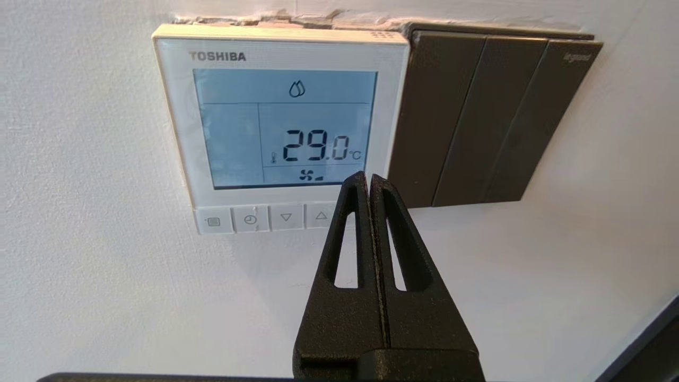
> Where along the depth axis is the spot at x=115, y=37, counting from the camera? Tell me briefly.
Maybe 11.7 cm.
> Compute the norm of the vector from the spot at x=615, y=209 to the spot at x=253, y=202. Tell me briefly.
Best guess: 23.3 cm.
> How far is the spot at x=211, y=22 from where the picture was taken? Tell me briefly.
Depth: 12.2 cm.
> Depth of the spot at x=615, y=209 from the viewer? Tell me briefly.
About 22.6 cm from the camera.
> How far are the spot at x=394, y=340 and the spot at x=211, y=22 from each other? Tell me briefly.
12.0 cm or so.
> Looking at this photo, what's the depth of the spot at x=394, y=340? Tell me briefly.
7.0 cm.
> Please tell me the depth of the spot at x=308, y=162 as seen from the camera. Tell me briefly.
Somewhere near 14.3 cm.
> How far does the spot at x=253, y=202 lie from the point of view of this shot? Tell me briefly.
Depth: 15.0 cm.
